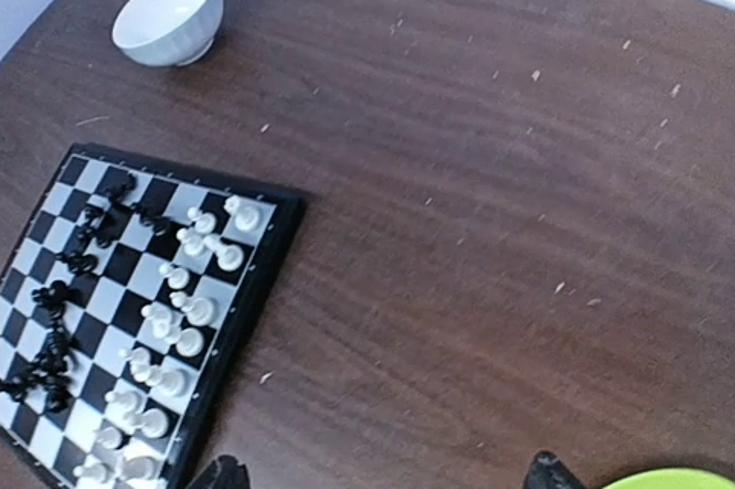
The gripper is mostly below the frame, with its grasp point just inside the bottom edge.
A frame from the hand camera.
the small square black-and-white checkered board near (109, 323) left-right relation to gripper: left
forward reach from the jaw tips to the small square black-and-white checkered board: 22.2 cm
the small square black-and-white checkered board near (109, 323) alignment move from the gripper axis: left 20.4 cm / down 13.6 cm
